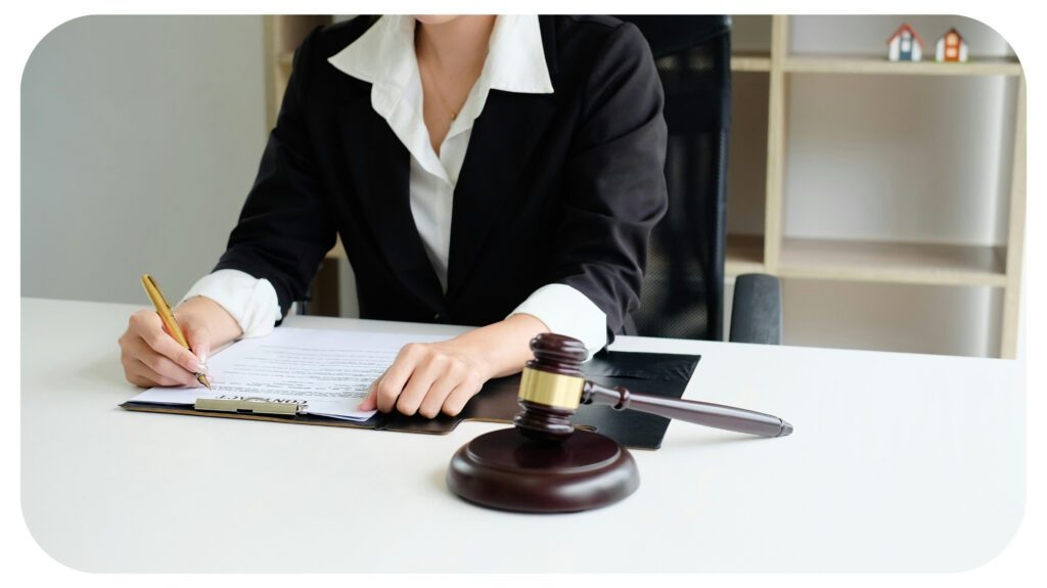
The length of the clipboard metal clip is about 0.1 m.
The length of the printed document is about 0.3 m.
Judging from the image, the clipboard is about 0.5 m long.
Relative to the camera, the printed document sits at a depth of 1.4 m.
